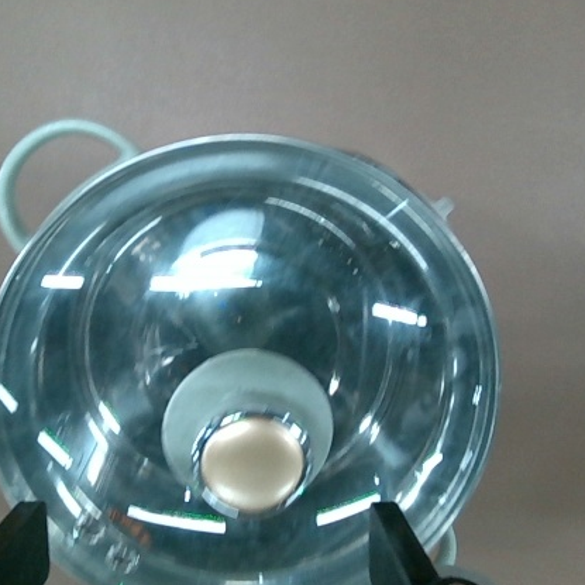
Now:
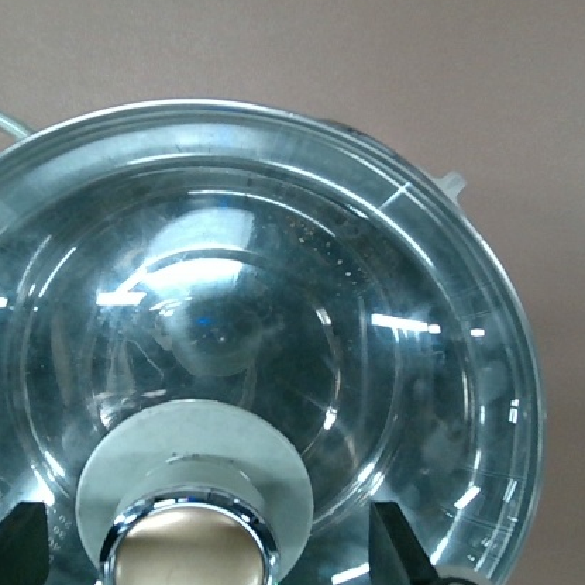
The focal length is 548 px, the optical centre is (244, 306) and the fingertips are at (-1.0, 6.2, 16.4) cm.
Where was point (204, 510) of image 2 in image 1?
[263, 423]
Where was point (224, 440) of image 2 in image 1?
[275, 380]
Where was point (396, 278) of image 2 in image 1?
[394, 275]
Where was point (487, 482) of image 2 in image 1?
[449, 451]
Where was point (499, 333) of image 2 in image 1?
[472, 326]
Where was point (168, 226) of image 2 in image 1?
[213, 224]
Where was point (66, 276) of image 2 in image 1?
[133, 259]
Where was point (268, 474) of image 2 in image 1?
[303, 407]
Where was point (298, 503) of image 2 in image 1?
[321, 434]
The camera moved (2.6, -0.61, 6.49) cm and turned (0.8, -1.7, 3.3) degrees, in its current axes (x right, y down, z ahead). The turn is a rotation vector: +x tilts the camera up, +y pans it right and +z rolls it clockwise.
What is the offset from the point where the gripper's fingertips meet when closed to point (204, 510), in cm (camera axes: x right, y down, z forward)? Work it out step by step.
Same point in image 1: (263, 423)
Lens distortion: small
Corrected for the turn = (263, 423) rotated by (-0.8, 1.7, -3.3) degrees = (286, 429)
Shift in x = 286 − 204 = 82 px
Pixels from centre = 286 − 244 = 42 px
Depth = (focal length × move right − pixels from centre × move ahead) ÷ shift = (548 × 2.6 − 42 × 6.49) ÷ 82 = (1424.8 − 272.58) ÷ 82 = 1152.22 ÷ 82 = 14.1 cm
Right of the camera = (x − centre x) × depth ÷ focal length = (204 − 244) × 14.1 ÷ 548 = -1.0 cm
Down from the camera = (y − centre y) × depth ÷ focal length = (510 − 306) × 14.1 ÷ 548 = 5.2 cm
Offset = (right, down, depth) − fingertips = (-1.0, 5.2, 14.1) − (-1.0, 6.2, 16.4) = (0.0, -1.0, -2.3) cm
Between the fingers? maybe
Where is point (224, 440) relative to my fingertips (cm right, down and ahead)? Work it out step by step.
Same point in image 1: (275, 380)
Lens distortion: small
Corrected for the turn = (275, 380) rotated by (-0.8, 1.7, -3.3) degrees = (296, 386)
Shift in x = 296 − 224 = 72 px
Pixels from centre = 296 − 244 = 52 px
Depth = (focal length × move right − pixels from centre × move ahead) ÷ shift = (548 × 2.6 − 52 × 6.49) ÷ 72 = (1424.8 − 337.48) ÷ 72 = 1087.32 ÷ 72 = 15.1 cm
Right of the camera = (x − centre x) × depth ÷ focal length = (224 − 244) × 15.1 ÷ 548 = -0.6 cm
Down from the camera = (y − centre y) × depth ÷ focal length = (440 − 306) × 15.1 ÷ 548 = 3.7 cm
Offset = (right, down, depth) − fingertips = (-0.6, 3.7, 15.1) − (-1.0, 6.2, 16.4) = (0.4, -2.5, -1.3) cm
Between the fingers? no
